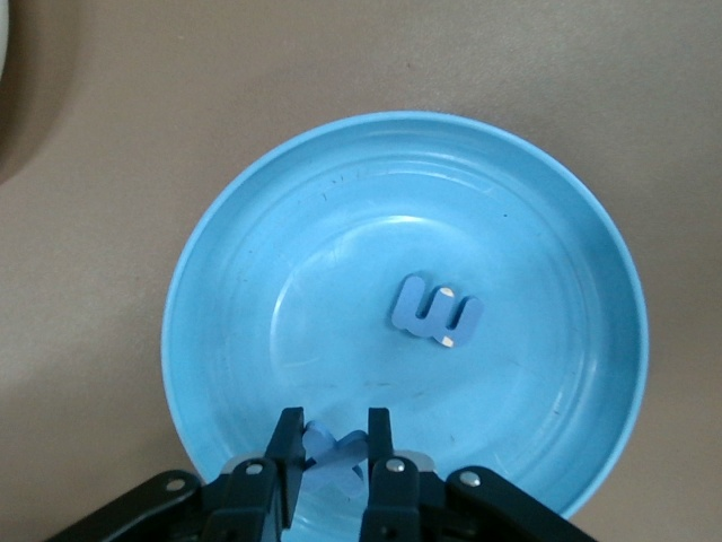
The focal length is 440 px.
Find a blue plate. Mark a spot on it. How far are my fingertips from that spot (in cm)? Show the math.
Where the fingertips would meet: pixel (334, 431), depth ≈ 16.4 cm
Blue plate: pixel (227, 272), depth ≈ 18.5 cm
Ahead = object depth - fingertip depth = 18.5 - 16.4 = 2.1 cm
Right of the fingertips ≈ -4.7 cm
Down from the fingertips ≈ -6.0 cm
Total distance = √(ahead² + right² + down²) = √(2.1² + (-4.7)² + (-6.0)²) = 7.9 cm
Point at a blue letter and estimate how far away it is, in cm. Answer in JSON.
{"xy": [335, 459], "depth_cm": 14.5}
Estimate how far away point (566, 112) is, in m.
0.189
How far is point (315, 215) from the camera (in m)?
0.188
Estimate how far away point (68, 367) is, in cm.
20.6
